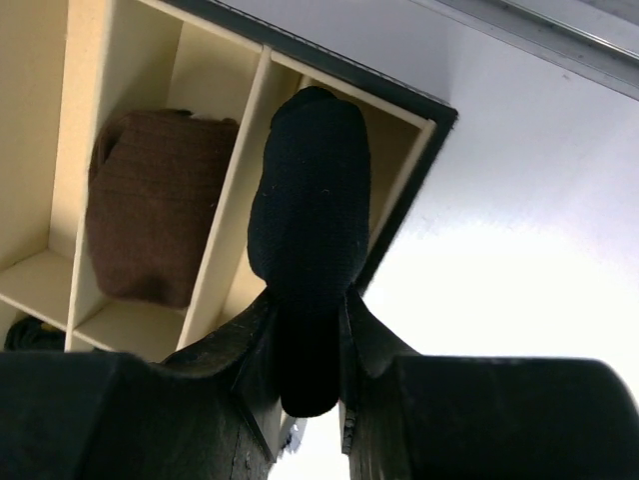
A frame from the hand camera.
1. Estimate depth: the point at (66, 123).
20.5cm
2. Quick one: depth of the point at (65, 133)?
20.7cm
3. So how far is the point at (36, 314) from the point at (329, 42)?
20.1cm
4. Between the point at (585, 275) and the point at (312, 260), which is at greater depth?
the point at (585, 275)
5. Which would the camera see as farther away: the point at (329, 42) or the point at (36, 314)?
the point at (36, 314)
